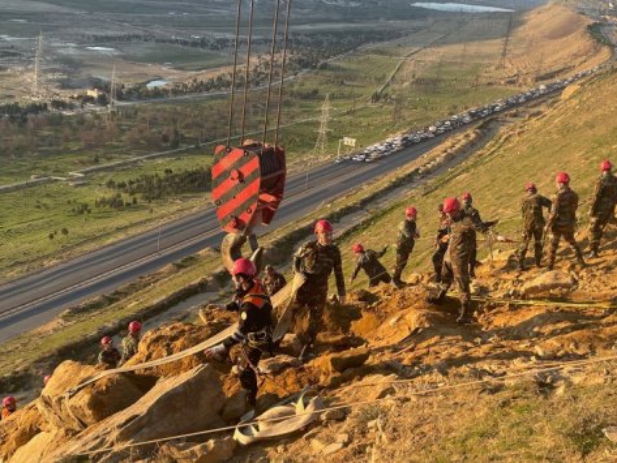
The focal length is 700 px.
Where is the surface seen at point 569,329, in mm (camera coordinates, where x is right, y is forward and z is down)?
(3863, 10162, 1450)

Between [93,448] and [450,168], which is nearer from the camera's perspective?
[93,448]

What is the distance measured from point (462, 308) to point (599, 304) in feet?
7.27

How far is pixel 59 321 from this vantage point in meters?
38.3

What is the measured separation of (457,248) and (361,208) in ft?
124

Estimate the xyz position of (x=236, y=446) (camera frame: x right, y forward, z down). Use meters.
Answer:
(-0.83, 8.18, 2.50)

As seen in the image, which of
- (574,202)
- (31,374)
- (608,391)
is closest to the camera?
(608,391)

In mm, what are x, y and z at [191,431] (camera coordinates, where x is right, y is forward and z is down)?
(-1398, 8442, 2384)

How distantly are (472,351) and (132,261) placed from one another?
43.9m

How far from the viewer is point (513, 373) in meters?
8.44

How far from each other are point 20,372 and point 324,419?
22009 mm

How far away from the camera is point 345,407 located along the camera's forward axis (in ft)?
26.9

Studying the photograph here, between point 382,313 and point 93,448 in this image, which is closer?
point 93,448

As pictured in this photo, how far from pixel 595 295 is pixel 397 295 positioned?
11.5ft

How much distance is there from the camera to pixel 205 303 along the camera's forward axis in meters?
33.5

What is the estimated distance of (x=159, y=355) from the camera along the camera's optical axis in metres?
11.2

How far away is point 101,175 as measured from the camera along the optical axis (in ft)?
262

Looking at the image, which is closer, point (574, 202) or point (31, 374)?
point (574, 202)

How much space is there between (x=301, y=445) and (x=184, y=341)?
4.01m

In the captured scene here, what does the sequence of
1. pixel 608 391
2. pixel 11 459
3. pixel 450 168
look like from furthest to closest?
pixel 450 168, pixel 11 459, pixel 608 391

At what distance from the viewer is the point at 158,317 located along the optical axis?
105ft

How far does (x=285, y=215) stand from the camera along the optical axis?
2226 inches

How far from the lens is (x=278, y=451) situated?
25.6 ft
